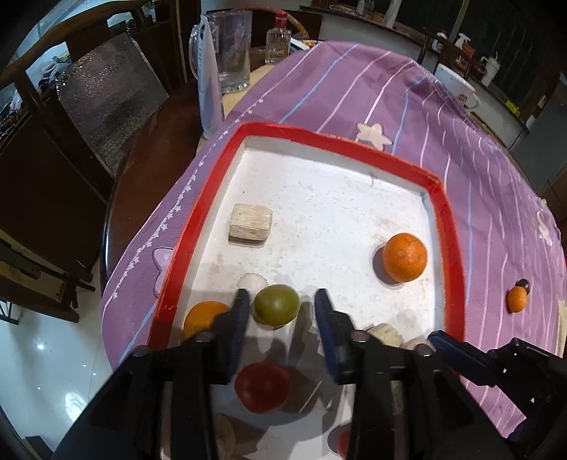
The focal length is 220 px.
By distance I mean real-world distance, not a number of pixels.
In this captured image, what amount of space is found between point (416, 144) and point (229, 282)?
279mm

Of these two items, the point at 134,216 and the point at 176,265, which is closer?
the point at 176,265

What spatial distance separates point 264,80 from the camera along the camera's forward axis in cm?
23.8

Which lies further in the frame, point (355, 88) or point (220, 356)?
point (355, 88)

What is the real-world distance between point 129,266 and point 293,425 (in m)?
0.18

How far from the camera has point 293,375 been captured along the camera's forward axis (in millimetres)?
119

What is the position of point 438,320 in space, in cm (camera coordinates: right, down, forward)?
(13.2, 7.0, 13.9)

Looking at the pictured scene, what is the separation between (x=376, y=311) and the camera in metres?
0.14

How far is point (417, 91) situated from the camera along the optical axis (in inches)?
11.70

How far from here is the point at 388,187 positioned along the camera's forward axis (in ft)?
0.63

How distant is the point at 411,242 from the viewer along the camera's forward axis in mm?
133

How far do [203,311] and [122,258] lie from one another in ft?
0.40

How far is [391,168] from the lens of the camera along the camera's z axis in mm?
181

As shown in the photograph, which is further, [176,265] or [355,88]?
[355,88]

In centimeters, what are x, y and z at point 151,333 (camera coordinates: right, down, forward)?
(-7.3, 5.3, 9.7)

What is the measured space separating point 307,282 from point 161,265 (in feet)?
0.40

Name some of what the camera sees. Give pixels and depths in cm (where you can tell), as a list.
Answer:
- green fruit (276, 305): 11.9 cm
- small orange (517, 299)
- red-rimmed white tray (198, 219): 13.8 cm
- red fruit (262, 387): 9.4 cm
- white cup (455, 87)
- bottle (278, 42)

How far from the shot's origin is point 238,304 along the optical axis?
0.340ft
